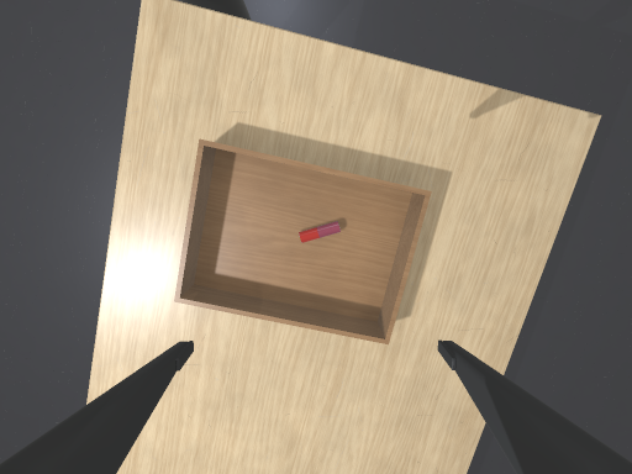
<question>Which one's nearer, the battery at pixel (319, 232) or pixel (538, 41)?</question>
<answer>battery at pixel (319, 232)</answer>
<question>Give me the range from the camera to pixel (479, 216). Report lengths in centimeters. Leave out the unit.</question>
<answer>43.9</answer>
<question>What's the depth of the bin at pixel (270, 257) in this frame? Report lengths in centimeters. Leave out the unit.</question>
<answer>44.2</answer>
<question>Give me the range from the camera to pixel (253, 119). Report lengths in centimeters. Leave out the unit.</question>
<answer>41.3</answer>
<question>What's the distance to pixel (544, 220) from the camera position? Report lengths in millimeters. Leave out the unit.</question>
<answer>441</answer>
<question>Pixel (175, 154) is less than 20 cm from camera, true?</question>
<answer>No.</answer>
